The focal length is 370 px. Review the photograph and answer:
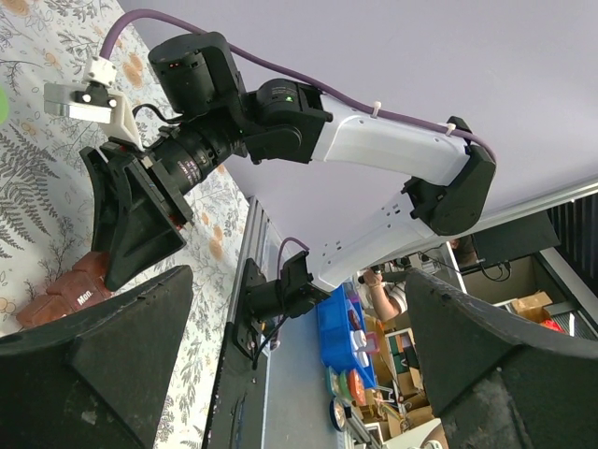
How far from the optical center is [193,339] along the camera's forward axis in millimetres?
480

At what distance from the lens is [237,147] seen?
39.1cm

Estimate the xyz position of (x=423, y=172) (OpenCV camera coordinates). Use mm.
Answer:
(140, -63, 413)

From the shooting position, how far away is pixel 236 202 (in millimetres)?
777

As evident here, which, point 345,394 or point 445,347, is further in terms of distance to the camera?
point 345,394

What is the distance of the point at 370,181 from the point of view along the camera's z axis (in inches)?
34.40

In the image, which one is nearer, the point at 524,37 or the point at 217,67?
the point at 217,67

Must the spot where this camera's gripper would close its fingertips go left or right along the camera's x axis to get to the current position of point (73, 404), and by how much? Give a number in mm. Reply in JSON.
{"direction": "left", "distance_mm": 44}

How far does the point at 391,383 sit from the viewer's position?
12.744ft

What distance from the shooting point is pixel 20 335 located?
0.077 meters

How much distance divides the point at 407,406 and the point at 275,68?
4029 mm

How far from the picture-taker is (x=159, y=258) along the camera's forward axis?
35.2 cm

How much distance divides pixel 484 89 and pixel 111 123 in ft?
2.343

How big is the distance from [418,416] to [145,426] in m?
4.008

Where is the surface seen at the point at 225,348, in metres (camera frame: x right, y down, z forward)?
(-0.110, 0.178, 0.536)

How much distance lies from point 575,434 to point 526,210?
97.8 centimetres

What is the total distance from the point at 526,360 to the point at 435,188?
0.400 meters

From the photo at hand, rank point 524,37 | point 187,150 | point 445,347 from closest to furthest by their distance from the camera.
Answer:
point 445,347 → point 187,150 → point 524,37

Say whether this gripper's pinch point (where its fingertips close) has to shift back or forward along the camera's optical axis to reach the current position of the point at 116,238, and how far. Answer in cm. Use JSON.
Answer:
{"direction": "forward", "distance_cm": 17.1}

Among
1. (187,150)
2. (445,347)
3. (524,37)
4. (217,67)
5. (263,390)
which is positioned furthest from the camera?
(524,37)

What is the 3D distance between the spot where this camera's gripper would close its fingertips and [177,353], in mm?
53

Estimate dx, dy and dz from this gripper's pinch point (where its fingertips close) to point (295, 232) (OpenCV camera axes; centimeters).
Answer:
(-1.0, -0.7, 81.9)

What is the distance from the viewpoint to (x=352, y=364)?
899 millimetres

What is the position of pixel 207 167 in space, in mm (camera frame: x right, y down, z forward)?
(-93, -60, 365)

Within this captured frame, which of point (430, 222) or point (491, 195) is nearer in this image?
point (430, 222)

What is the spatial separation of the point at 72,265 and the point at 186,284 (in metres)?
0.269

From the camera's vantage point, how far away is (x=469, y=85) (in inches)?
28.70
